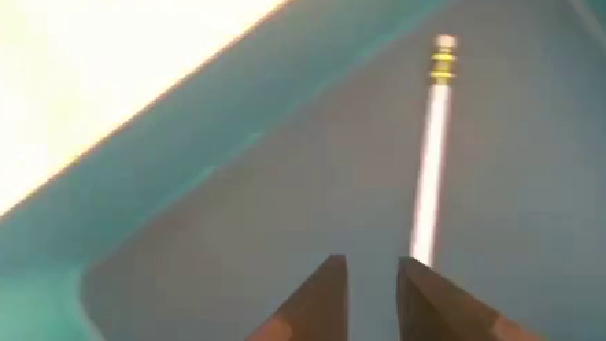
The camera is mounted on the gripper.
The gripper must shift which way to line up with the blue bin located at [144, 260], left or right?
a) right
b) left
b
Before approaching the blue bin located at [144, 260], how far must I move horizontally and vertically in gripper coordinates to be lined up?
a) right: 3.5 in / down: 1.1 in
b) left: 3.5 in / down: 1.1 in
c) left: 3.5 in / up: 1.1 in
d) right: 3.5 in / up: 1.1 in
b
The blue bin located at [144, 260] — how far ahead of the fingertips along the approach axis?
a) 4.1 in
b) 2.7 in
b
